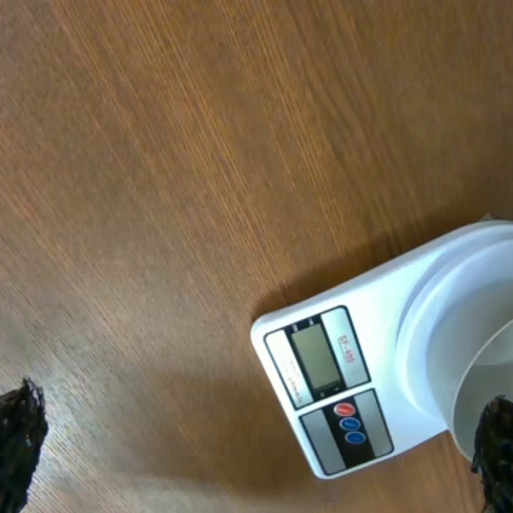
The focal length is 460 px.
Assuming grippers parked at each side edge of the image and the closer one picks things up, will the right gripper pick up the blue TARE button near (355, 436)?
=> yes
If an object sitting exactly at the photo's centre swapped places with the blue TARE button near (355, 436), which way would the blue TARE button near (355, 436) move, left or right?
=> left
If the scale near (342, 342) were knocked straight sideways toward the closer of the photo's left and right edges, which edge would it head for, right or left?
=> right
